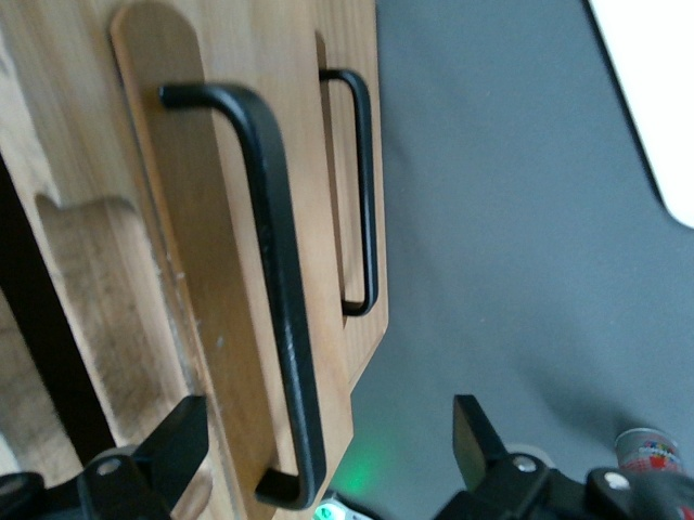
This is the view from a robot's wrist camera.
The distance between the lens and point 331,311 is 26 centimeters.
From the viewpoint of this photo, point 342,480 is 64 centimeters away.
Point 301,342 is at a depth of 15 centimeters.
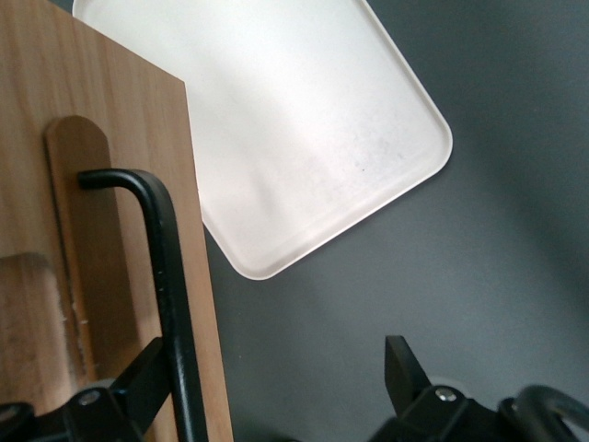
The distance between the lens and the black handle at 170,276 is 13 centimeters.
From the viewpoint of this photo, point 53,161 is 13 centimeters away.
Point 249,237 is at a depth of 41 centimeters.
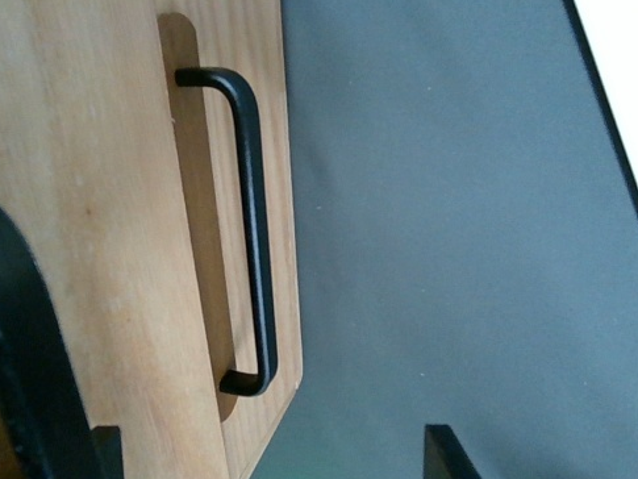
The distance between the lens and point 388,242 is 37 centimeters.
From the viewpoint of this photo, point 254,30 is 29 centimeters away.
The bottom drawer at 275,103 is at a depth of 33 centimeters.
